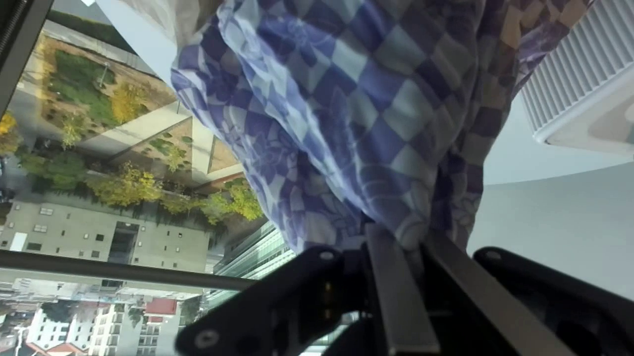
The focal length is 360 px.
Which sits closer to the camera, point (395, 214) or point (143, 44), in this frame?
Point (395, 214)
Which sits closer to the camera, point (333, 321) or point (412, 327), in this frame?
Point (412, 327)
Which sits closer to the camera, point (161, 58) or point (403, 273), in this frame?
Point (403, 273)
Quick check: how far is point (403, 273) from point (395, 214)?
Around 2.4 centimetres
